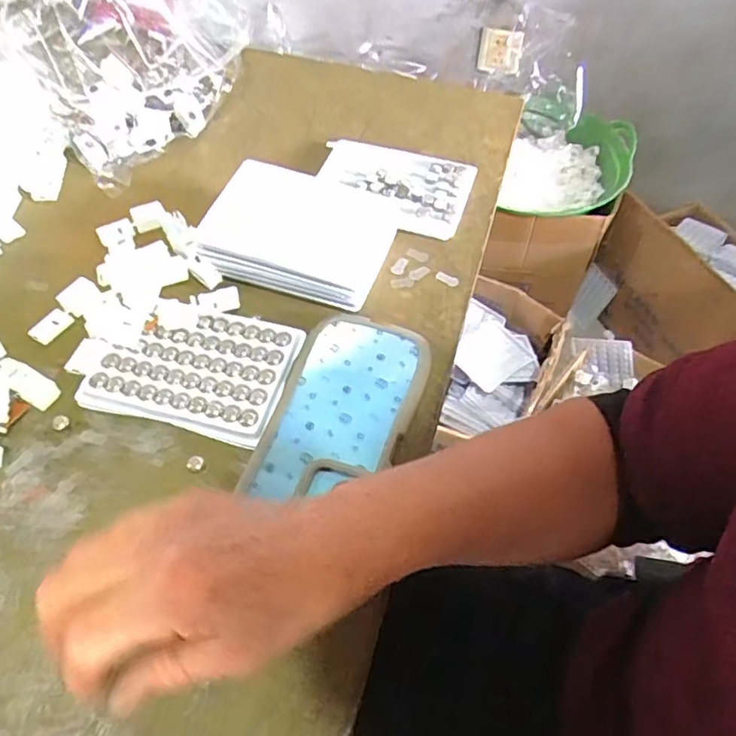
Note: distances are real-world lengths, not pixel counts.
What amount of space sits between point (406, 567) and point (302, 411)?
14.1 centimetres

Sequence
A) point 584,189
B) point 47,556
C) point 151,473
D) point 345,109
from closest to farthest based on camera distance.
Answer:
point 47,556 < point 151,473 < point 345,109 < point 584,189

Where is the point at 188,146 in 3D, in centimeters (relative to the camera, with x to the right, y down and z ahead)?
(-16.8, -20.8, 55.1)

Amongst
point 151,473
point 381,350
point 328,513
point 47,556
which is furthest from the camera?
point 381,350

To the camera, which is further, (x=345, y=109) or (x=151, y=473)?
(x=345, y=109)

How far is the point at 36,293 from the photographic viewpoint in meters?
0.445

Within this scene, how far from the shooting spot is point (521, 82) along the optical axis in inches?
48.55

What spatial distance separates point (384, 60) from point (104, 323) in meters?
1.249

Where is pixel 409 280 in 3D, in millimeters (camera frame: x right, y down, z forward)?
(32, -67, 452)

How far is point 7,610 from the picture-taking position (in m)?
0.311

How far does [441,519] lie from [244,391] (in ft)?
0.553

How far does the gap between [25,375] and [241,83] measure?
14.78 inches

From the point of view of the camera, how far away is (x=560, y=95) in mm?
1170

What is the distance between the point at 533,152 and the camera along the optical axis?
1.232 meters

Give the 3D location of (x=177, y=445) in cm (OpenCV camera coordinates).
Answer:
(-12.0, 4.9, 37.2)

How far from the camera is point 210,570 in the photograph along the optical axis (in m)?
0.220

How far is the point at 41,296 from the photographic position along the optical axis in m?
0.444

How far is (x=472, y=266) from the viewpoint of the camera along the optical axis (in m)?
0.460

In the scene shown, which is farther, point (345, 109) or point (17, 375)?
point (345, 109)

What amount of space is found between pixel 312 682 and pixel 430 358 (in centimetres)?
21.1

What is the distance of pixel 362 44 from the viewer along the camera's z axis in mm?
1346

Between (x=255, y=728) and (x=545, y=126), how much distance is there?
1.216m

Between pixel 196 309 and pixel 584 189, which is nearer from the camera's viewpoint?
pixel 196 309
